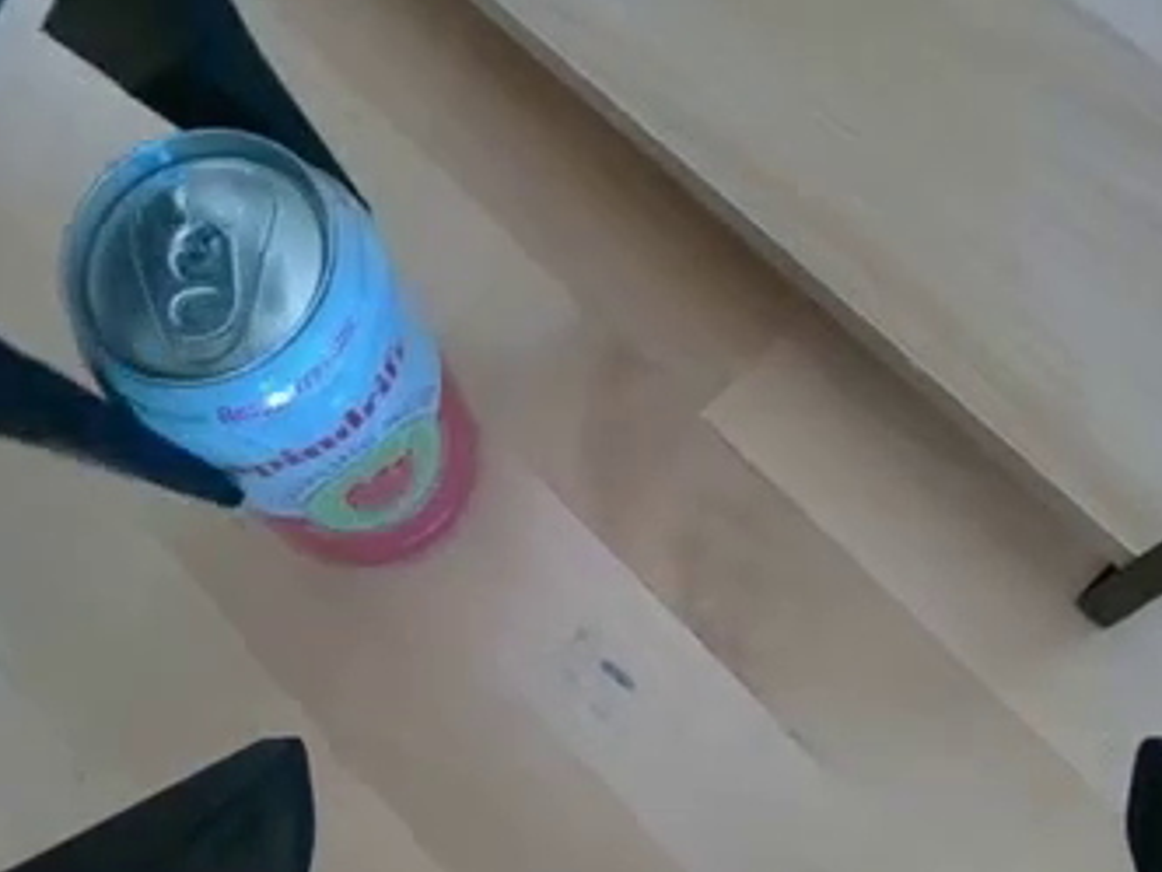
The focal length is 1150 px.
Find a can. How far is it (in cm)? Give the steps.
Position in the image: (260, 344)
Opposite edges: (193, 454), (373, 230)
Apparent size = √((373 − 193)² + (454 − 230)²) = 287 px
Real size ≈ 5.8 cm
Distance = focal length × real size / apparent size = 1150 × 5.8 / 287 = 23.2 cm
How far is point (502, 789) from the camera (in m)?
0.31
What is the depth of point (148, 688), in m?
0.33
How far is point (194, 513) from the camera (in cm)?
34.0
